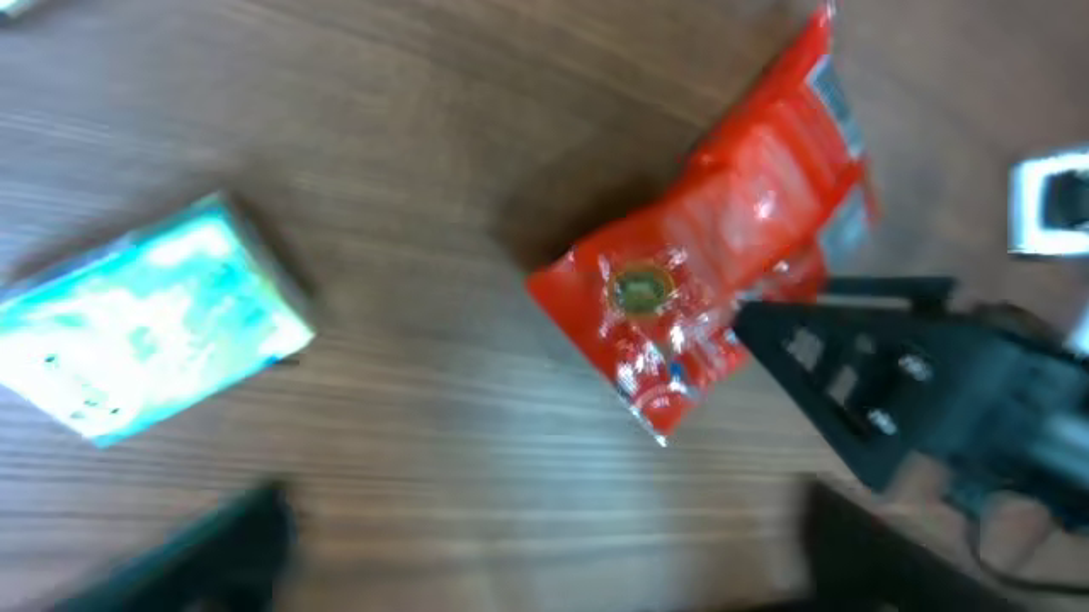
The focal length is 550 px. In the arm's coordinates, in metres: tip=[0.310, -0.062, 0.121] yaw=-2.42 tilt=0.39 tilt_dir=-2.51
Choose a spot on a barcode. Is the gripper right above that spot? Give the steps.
Barcode: at (826, 85)
Where the gripper would land: (406, 235)
Offset right in the image ~ 0.165 m
Offset up in the image ~ 0.052 m
Image right, in the arm's axes = (cos(yaw), sin(yaw)) = (cos(-2.42), sin(-2.42)) = (-0.751, -0.661)
Image up, in the arm's axes = (-sin(yaw), cos(yaw)) = (0.661, -0.751)
Move = offset right * image right + offset up * image up = 0.165 * (-0.751, -0.661) + 0.052 * (0.661, -0.751) = (-0.090, -0.148) m
Target = tip + move = (0.310, -0.062) + (-0.090, -0.148) = (0.220, -0.210) m
Length of the move = sqrt((-0.090)**2 + (-0.148)**2) = 0.173 m
Lined up (within 0.02 m)? 0.173 >= 0.02, so no
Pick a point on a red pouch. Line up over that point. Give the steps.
Red pouch: at (766, 213)
Where the gripper would land: (406, 235)
Offset right in the image ~ 0.136 m
Offset up in the image ~ 0.005 m
Image right, in the arm's axes = (cos(yaw), sin(yaw)) = (cos(-2.42), sin(-2.42)) = (-0.751, -0.661)
Image up, in the arm's axes = (-sin(yaw), cos(yaw)) = (0.661, -0.751)
Move = offset right * image right + offset up * image up = 0.136 * (-0.751, -0.661) + 0.005 * (0.661, -0.751) = (-0.099, -0.094) m
Target = tip + move = (0.310, -0.062) + (-0.099, -0.094) = (0.211, -0.156) m
Length of the move = sqrt((-0.099)**2 + (-0.094)**2) = 0.137 m
Already lined up (within 0.02 m)? 0.137 >= 0.02, so no
